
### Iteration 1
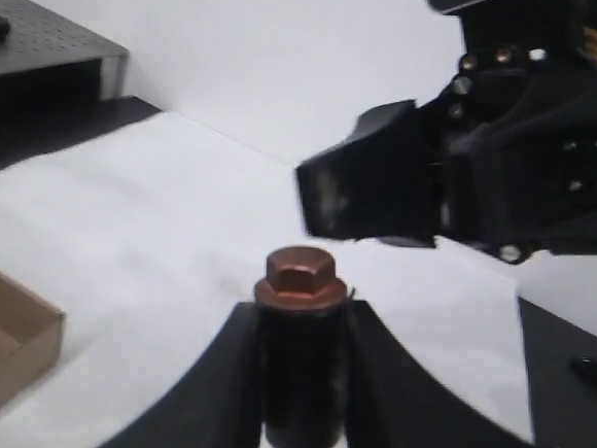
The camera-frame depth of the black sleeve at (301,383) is 4in.
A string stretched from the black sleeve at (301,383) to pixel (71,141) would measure 25in.
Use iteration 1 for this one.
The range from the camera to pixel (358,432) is 4in.

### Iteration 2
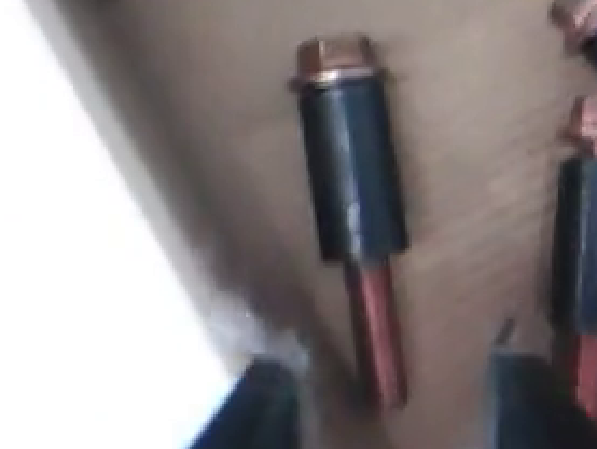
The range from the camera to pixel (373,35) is 9in.

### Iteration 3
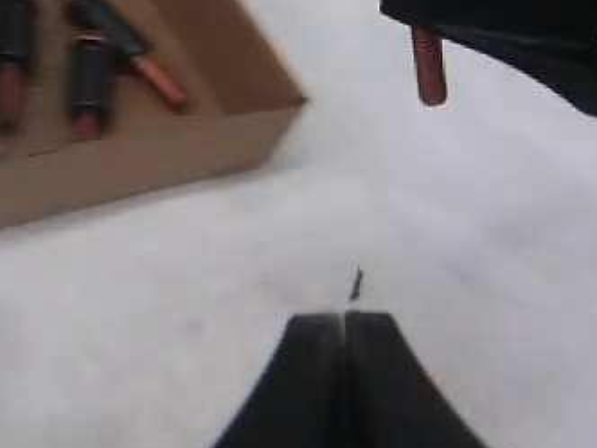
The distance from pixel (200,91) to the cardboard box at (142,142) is 4in.
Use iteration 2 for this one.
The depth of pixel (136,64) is 9in.
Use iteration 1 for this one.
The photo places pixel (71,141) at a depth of 25in.
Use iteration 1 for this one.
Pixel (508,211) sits 7in from the camera.
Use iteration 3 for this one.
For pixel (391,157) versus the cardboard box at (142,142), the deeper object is pixel (391,157).
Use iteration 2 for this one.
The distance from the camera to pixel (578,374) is 8in.
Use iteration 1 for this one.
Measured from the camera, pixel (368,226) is 8in away.
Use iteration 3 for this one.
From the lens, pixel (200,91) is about 18in away.
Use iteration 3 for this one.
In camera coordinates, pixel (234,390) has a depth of 14in.
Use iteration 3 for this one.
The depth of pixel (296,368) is 4in.
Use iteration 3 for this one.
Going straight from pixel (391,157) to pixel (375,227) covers 2in.
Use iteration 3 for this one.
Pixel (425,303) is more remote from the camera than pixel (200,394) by 3in.
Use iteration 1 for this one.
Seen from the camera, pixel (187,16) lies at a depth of 27in.
